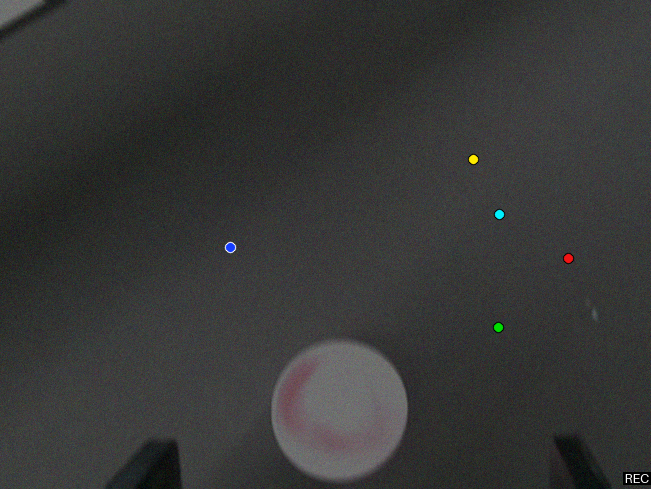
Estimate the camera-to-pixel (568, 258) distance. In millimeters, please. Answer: 483
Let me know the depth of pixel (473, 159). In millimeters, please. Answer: 491
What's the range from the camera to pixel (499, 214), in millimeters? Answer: 484
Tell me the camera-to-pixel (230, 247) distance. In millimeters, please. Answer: 453
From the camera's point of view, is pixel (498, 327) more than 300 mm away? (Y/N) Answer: Y
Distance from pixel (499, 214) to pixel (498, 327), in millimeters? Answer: 88
